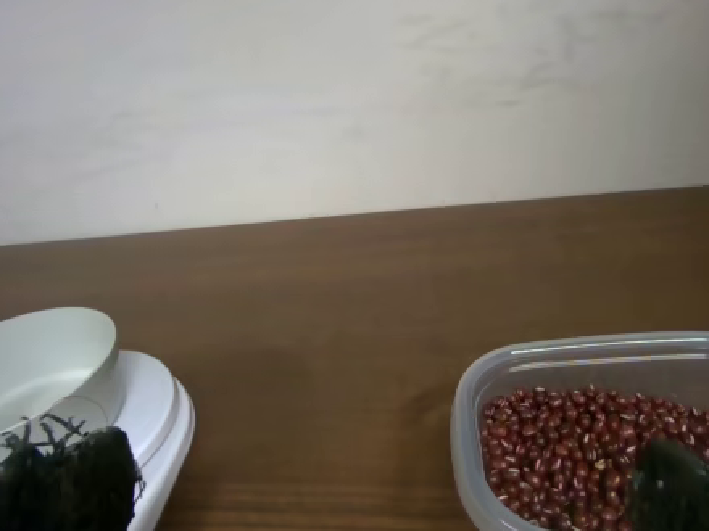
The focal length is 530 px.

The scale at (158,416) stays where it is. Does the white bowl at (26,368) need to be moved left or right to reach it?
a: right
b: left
a
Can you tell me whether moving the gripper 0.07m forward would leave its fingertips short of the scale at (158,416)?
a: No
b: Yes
b
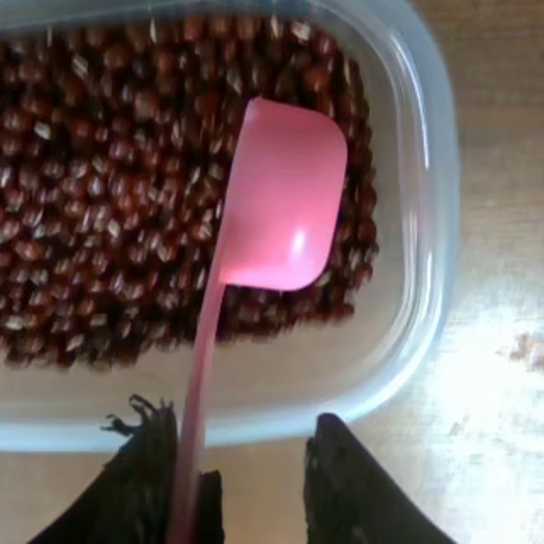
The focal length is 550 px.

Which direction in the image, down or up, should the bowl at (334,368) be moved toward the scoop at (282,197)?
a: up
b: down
a
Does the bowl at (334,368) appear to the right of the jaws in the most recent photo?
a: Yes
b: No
a
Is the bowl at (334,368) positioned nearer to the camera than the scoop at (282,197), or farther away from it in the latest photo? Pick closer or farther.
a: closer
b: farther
b
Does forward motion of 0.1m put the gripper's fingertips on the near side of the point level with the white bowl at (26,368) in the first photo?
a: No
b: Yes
b
